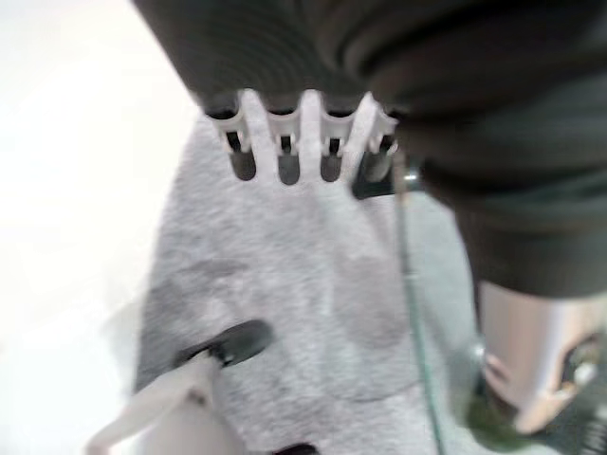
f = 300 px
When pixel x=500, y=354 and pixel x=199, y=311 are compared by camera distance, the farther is pixel x=199, y=311.
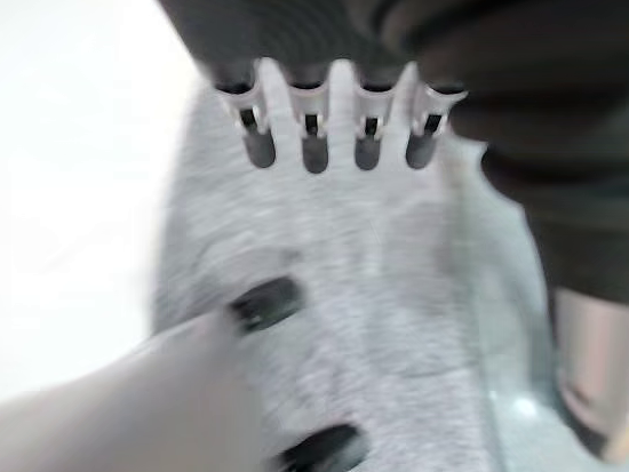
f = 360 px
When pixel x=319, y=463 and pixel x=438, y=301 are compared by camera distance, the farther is pixel x=438, y=301.
